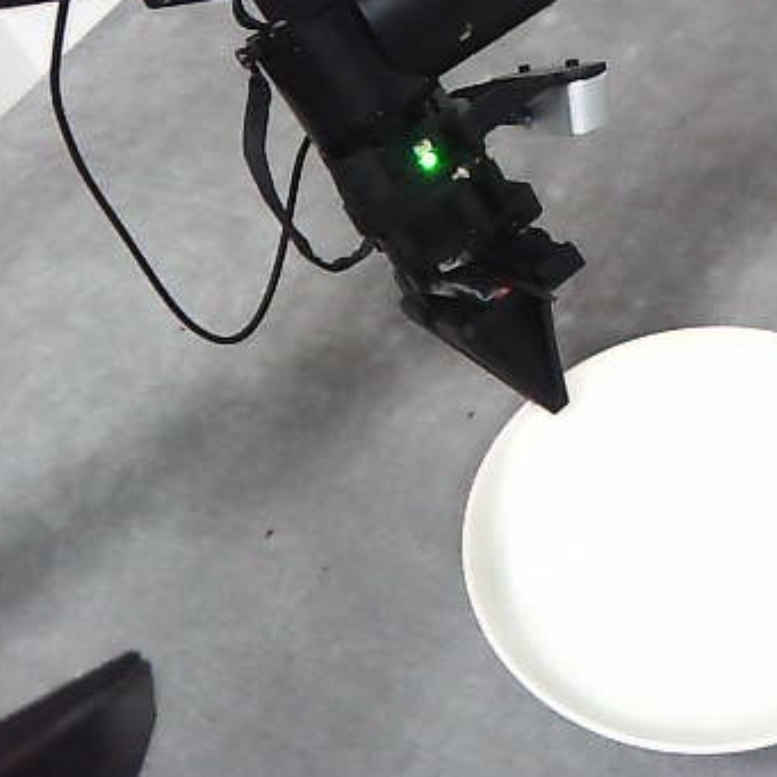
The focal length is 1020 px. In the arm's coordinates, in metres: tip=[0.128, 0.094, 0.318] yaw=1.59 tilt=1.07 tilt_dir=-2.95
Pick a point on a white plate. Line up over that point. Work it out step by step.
White plate: at (707, 532)
Where the gripper would land: below the image
Offset right in the image ~ -0.005 m
Offset up in the image ~ 0.203 m
Image right, in the arm's axes = (cos(yaw), sin(yaw)) = (cos(1.59), sin(1.59)) = (-0.019, 1.000)
Image up, in the arm's axes = (-sin(yaw), cos(yaw)) = (-1.000, -0.019)
Move = offset right * image right + offset up * image up = -0.005 * (-0.019, 1.000) + 0.203 * (-1.000, -0.019) = (-0.203, -0.009) m
New position = tip + move = (0.128, 0.094) + (-0.203, -0.009) = (-0.075, 0.085) m
Length of the move = sqrt((-0.203)**2 + (-0.009)**2) = 0.203 m
Already lined up (within 0.02 m)? 0.203 >= 0.02, so no
